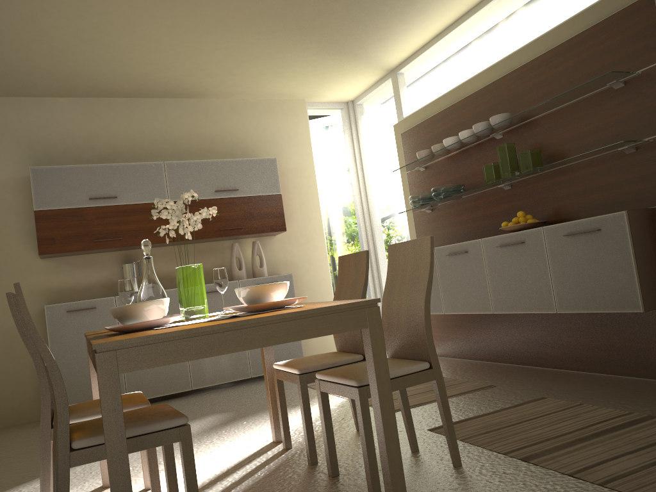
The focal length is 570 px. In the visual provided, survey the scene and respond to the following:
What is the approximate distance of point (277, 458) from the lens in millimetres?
2976

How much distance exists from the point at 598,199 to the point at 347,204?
11.2 feet

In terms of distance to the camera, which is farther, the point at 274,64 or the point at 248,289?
the point at 274,64

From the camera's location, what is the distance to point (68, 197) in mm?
5093

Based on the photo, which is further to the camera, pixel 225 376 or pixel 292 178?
pixel 292 178

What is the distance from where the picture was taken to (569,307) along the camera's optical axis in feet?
11.8

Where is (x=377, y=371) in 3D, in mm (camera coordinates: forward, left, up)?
(2088, -182, -463)

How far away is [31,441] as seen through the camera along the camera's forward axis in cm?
430

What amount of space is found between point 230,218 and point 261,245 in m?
0.59

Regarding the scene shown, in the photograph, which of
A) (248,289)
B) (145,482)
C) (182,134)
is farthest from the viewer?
(182,134)

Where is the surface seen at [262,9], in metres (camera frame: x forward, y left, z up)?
(4.33, 0.50, 1.80)

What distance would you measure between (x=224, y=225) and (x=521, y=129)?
9.57ft

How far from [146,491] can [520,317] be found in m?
3.02

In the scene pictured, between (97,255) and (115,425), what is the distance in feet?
13.4

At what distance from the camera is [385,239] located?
654 cm

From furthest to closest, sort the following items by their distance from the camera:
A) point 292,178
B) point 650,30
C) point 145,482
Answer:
1. point 292,178
2. point 650,30
3. point 145,482

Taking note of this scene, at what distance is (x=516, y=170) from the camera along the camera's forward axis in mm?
4150

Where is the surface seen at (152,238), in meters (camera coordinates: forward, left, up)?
(5.35, 1.65, 0.07)

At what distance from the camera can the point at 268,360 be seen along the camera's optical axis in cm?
330

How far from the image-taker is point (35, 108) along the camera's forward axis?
5.38 meters

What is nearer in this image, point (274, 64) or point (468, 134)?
point (468, 134)

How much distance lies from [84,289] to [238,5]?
298 centimetres

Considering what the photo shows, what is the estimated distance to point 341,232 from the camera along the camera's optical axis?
6.68 m
